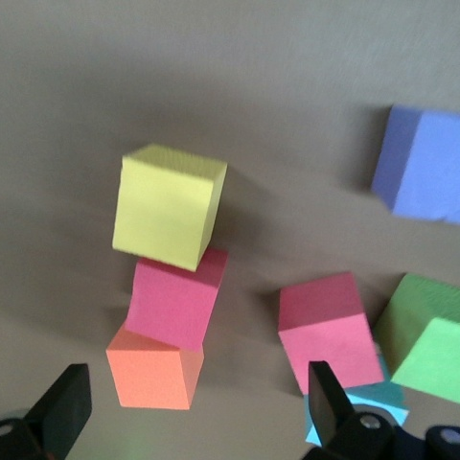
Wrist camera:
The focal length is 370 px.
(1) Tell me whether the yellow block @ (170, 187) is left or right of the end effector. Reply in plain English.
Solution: Relative to the gripper, the yellow block @ (170, 187) is on the left.
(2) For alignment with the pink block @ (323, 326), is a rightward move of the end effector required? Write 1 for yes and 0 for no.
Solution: 1
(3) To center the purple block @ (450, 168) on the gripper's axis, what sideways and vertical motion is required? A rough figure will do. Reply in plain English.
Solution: To center the purple block @ (450, 168) on the tool axis, the gripper moves 135 mm right and 89 mm up.
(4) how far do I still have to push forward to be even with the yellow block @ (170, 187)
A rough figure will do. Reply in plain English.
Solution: Projected onto the approach axis, the distance from the fingertips to the yellow block @ (170, 187) comes to 74 mm.
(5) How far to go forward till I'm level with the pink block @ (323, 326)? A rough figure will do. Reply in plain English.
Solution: To be level with the pink block @ (323, 326), the gripper must still advance 85 mm.
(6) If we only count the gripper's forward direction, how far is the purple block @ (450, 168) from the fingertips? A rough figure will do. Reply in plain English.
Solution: Along where the gripper points, the separation between its tips and the purple block @ (450, 168) is 47 mm.
